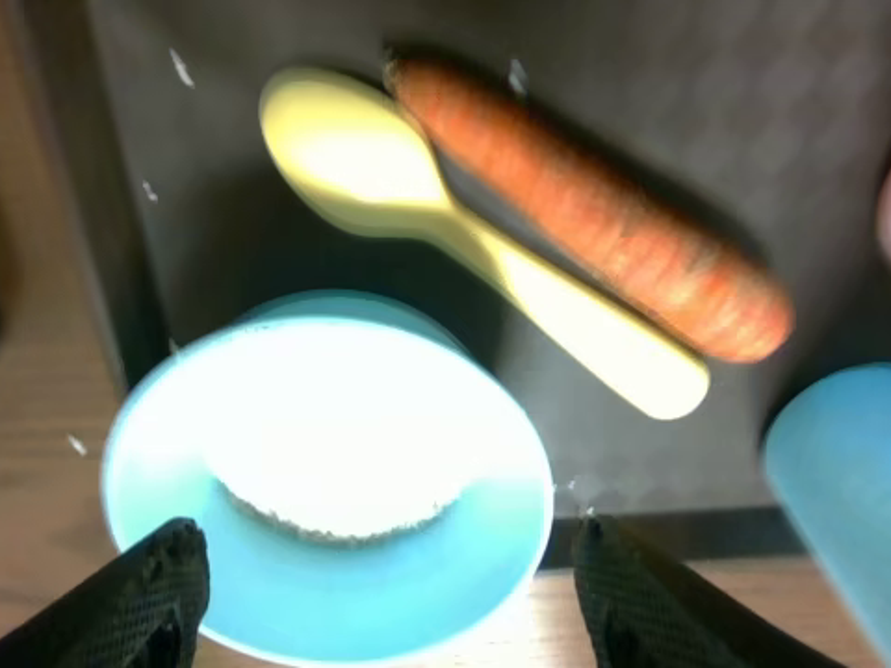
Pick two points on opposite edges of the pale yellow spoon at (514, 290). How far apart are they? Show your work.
Physical span ≈ 15.7 cm
Opposite edges: (268, 84), (666, 418)
Apparent span = √((666 - 268)² + (418 - 84)²) = 520 px
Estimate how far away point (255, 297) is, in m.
0.18
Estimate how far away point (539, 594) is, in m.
0.24
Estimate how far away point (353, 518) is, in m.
0.21
